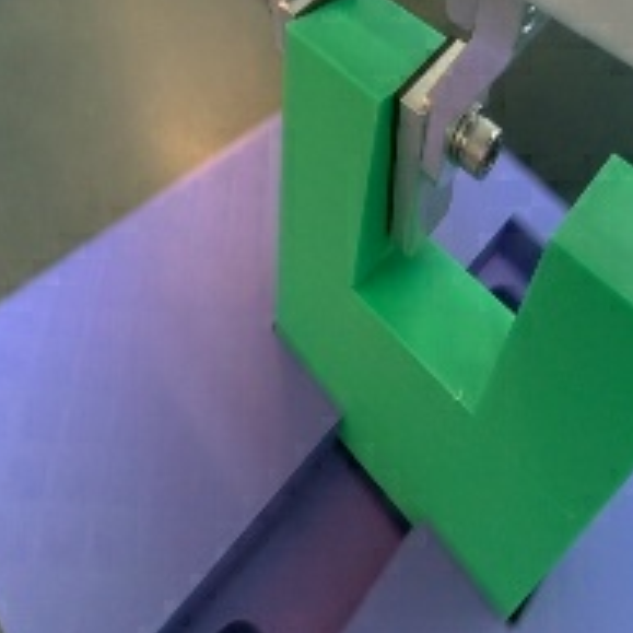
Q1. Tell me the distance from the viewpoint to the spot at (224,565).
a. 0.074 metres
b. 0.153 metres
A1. b

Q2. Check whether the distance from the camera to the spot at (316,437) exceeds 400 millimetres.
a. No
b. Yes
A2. a

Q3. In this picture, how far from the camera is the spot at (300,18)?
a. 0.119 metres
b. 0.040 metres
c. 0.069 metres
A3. a

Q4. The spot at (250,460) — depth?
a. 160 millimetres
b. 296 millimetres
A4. a

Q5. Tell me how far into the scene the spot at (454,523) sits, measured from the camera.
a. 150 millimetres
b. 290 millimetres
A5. a

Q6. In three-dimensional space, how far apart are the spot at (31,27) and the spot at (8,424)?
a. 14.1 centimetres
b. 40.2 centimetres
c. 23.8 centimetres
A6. c

